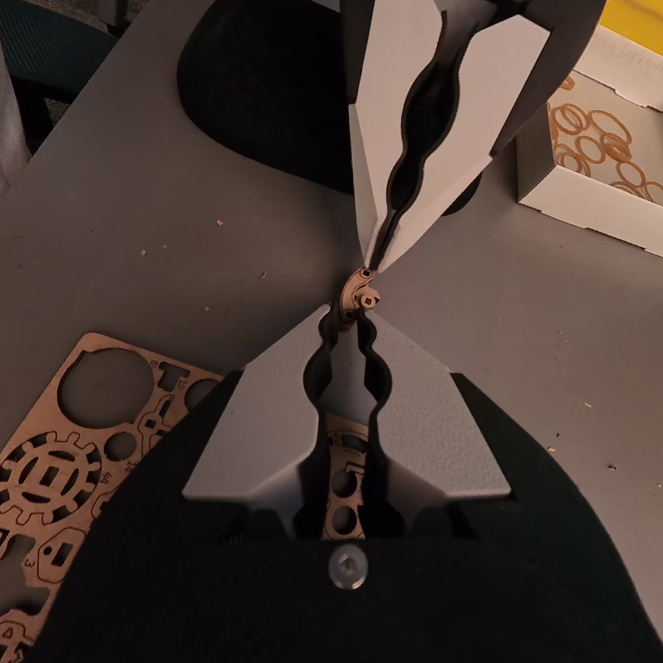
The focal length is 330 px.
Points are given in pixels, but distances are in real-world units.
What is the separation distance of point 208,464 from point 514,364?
6.58 inches

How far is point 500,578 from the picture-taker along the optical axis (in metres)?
0.047

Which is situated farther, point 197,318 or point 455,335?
point 455,335

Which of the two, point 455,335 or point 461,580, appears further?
point 455,335

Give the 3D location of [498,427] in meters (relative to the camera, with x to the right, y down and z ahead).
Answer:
(0.040, 0.023, 0.075)

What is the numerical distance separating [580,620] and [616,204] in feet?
0.836

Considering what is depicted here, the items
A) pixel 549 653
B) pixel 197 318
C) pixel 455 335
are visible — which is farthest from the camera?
pixel 455 335

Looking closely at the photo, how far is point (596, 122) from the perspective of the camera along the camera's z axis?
0.274 meters

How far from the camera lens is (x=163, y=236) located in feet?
0.532

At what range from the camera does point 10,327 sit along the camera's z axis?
0.137 m

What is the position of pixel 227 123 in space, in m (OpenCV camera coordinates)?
(-0.054, -0.109, 0.179)

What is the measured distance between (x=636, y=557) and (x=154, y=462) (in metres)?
0.224

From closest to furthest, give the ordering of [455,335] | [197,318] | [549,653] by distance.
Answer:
[549,653] < [197,318] < [455,335]

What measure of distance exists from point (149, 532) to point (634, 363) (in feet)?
0.857

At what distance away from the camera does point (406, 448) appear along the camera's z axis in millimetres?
71

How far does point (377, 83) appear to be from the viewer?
0.123m

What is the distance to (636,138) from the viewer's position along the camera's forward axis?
0.919 ft

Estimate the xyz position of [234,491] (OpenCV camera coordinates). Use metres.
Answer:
(-0.019, 0.031, 0.066)

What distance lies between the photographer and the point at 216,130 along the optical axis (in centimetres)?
18.1

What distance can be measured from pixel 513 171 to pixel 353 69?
16.6 cm

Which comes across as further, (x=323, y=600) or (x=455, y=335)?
(x=455, y=335)

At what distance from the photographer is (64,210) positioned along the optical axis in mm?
157
